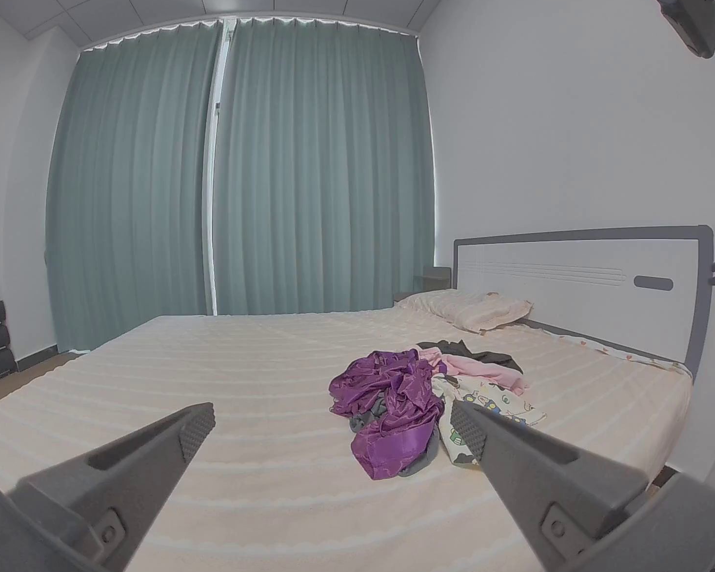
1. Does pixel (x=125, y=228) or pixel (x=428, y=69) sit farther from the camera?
pixel (x=428, y=69)
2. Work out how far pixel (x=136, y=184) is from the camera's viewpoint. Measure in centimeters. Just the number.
137
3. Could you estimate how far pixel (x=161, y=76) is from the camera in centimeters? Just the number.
127
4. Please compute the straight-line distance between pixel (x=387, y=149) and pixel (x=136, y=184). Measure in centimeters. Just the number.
197
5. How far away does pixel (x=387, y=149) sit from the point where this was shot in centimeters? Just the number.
186
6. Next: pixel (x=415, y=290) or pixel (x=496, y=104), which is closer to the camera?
pixel (x=496, y=104)
